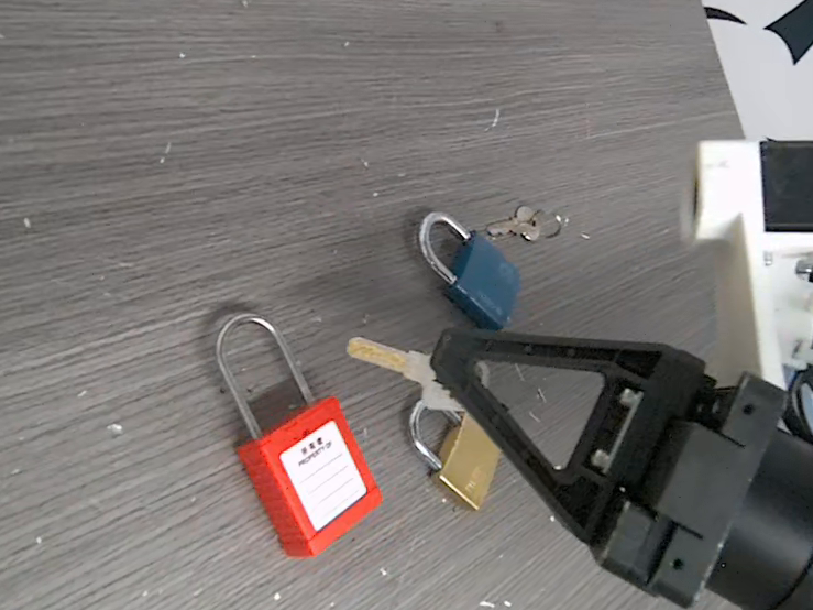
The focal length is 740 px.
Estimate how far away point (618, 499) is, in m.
0.225
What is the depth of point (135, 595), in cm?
24.7
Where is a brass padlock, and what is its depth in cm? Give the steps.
Position in the image: (461, 461)
Opposite edges: (411, 407), (490, 486)
Apparent span = √((490 - 411)² + (486 - 407)²) = 112 px
Actual span ≈ 5.1 cm
Distance from the camera = focal length · actual span / apparent span = 740 · 5.1 / 112 = 33.7 cm
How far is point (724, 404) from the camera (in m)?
0.217
